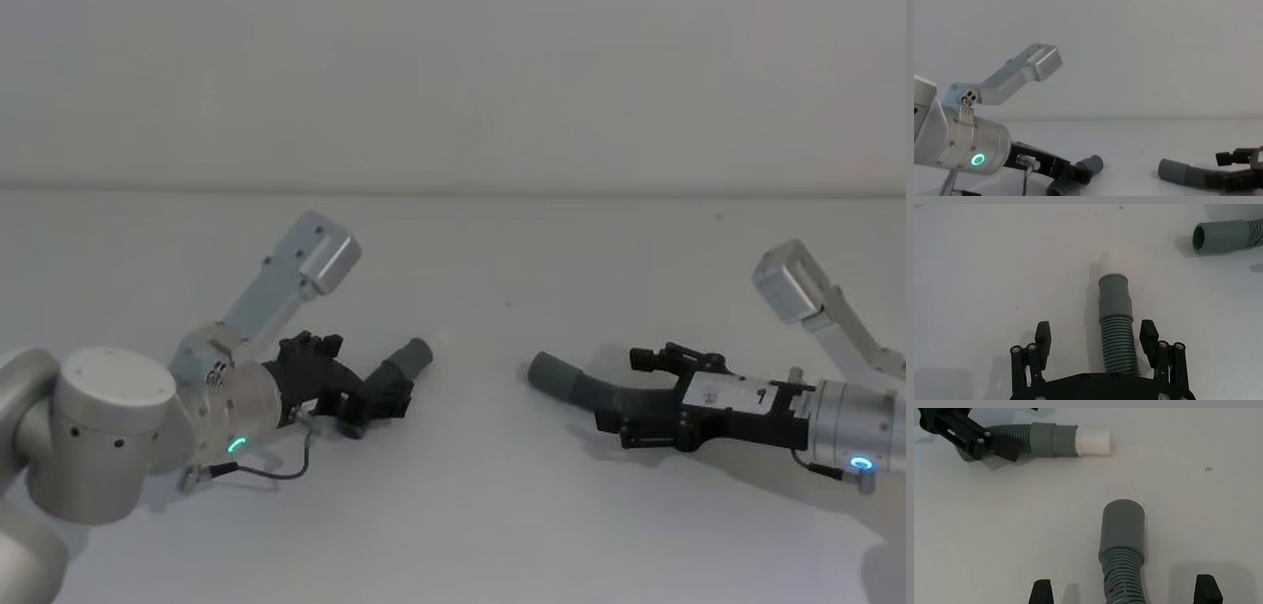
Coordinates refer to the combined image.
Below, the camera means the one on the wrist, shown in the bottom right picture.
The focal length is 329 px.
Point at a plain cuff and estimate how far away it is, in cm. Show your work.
Location: (1122, 526)
Edge pixels: (1102, 528), (1144, 531)
Size in pixels = sqrt((1144 - 1102)^2 + (531 - 528)^2) = 42 px
Real size: about 2.4 cm
Depth = focal length * real size / size in pixels = 329 * 2.4 / 42 = 18.8 cm
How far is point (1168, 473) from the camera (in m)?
0.24
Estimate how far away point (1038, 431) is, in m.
0.25
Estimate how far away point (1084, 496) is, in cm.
24.0
